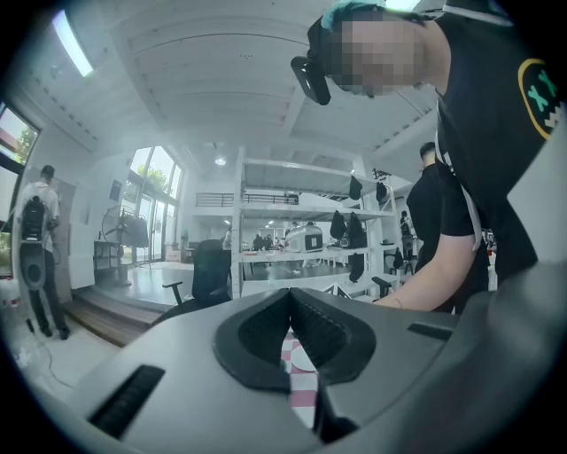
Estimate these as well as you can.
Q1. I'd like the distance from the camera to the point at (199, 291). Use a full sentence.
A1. The camera sees the point at (199, 291) at a depth of 1.275 m.

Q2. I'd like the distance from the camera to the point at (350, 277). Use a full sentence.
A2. The camera sees the point at (350, 277) at a depth of 1.221 m.

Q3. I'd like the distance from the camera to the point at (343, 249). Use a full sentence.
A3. The camera sees the point at (343, 249) at a depth of 1.500 m.

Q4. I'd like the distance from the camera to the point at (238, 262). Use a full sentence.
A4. The camera sees the point at (238, 262) at a depth of 0.969 m.

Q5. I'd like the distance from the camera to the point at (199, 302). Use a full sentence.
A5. The camera sees the point at (199, 302) at a depth of 1.163 m.

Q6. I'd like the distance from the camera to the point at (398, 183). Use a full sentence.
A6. The camera sees the point at (398, 183) at a depth of 3.735 m.

